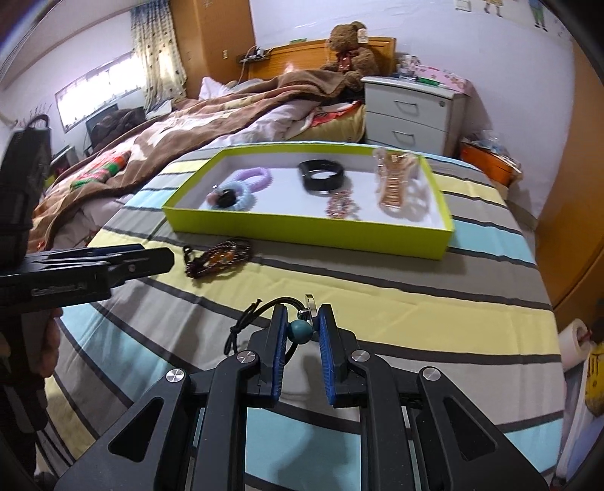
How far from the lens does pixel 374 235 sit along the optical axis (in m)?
0.171

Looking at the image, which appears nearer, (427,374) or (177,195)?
(427,374)

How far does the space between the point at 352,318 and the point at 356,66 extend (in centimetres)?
118.5

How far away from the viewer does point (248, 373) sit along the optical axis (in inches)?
2.75

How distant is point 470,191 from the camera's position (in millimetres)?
241

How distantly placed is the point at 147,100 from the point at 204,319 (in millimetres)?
2798

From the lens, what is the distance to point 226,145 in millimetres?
582

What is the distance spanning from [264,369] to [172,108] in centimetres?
269.2

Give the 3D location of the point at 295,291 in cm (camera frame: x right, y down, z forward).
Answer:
(-0.4, 2.7, 16.9)

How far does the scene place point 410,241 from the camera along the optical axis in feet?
0.547

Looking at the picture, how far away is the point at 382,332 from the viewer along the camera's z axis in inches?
5.49

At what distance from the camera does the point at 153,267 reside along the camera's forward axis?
14.2cm

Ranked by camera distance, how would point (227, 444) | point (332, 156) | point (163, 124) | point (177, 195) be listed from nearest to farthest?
point (227, 444), point (177, 195), point (332, 156), point (163, 124)

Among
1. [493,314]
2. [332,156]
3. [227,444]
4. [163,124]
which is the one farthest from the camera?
[163,124]

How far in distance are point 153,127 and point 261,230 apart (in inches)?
53.35

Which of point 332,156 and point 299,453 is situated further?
point 332,156

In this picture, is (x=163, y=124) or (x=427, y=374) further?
(x=163, y=124)

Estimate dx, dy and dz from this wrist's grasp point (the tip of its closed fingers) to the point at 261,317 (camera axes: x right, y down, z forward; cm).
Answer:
(-2.8, 0.8, 2.8)

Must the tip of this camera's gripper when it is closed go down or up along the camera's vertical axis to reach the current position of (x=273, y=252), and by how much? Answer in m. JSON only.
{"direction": "up", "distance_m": 0.037}

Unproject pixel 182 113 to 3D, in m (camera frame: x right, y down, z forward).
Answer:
(-0.839, -1.003, 1.283)

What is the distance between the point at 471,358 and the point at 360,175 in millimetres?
235

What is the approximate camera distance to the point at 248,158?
0.307 metres

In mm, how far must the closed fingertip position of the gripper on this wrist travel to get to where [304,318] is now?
15

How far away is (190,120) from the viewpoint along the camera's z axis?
956 mm

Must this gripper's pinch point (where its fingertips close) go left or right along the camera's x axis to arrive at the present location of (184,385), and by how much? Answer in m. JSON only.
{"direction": "left", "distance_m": 0.039}

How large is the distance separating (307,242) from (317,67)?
169.9cm

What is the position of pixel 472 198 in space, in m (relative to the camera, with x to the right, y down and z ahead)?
(0.219, -0.070, 0.230)
